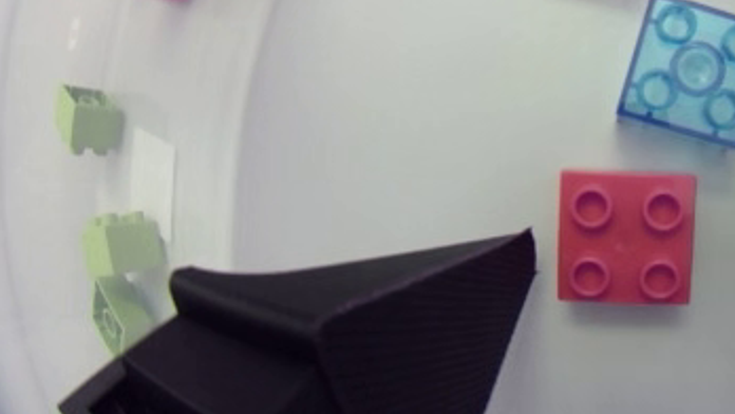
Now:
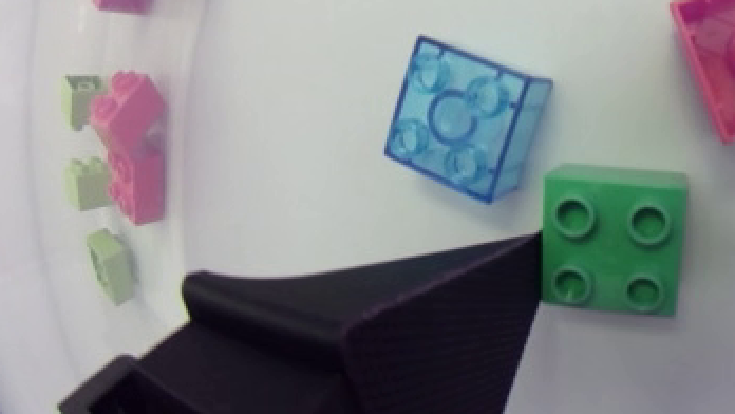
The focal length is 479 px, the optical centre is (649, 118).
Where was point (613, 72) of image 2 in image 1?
out of view
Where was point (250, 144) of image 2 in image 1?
[358, 145]
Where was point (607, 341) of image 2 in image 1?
out of view
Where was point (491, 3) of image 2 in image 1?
out of view
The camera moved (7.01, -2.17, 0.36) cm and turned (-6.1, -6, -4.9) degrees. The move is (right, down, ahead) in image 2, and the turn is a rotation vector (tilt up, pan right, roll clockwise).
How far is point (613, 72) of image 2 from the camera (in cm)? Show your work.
Same point in image 1: out of view, so can't triangulate
Depth: about 11.9 cm
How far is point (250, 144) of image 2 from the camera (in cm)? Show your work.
Same point in image 1: (358, 145)
Lens distortion: too large to triangulate
Depth: about 12.7 cm
